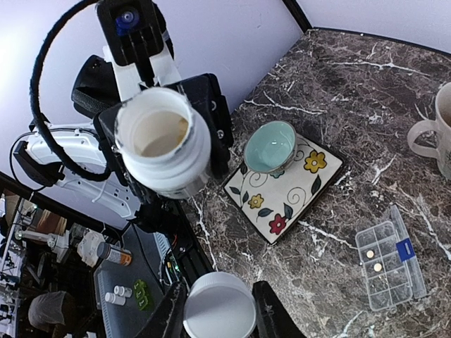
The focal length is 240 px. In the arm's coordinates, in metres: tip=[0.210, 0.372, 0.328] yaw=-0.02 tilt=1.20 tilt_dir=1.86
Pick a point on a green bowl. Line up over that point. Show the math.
Green bowl: at (270, 151)
Where the gripper would land: (219, 291)
Offset right in the picture ≈ -0.082 m, ignoring height (the point only appears right of the landing spot because of the viewpoint)
Offset up in the picture ≈ 0.316 m
Picture right, in the arm's axes = (cos(yaw), sin(yaw)) = (cos(-0.02), sin(-0.02)) = (1.000, -0.020)
Picture up, in the arm's axes = (-sin(yaw), cos(yaw)) = (0.020, 1.000)
Move = offset right * picture right + offset up * picture up = -0.082 * (1.000, -0.020) + 0.316 * (0.020, 1.000) = (-0.076, 0.318) m
Target = tip + move = (0.210, 0.372) + (-0.076, 0.318) = (0.134, 0.690) m
Length of the move = sqrt((-0.076)^2 + 0.318^2) = 0.327 m
Lined up before the move (within 0.02 m)? 0.327 >= 0.02, so no
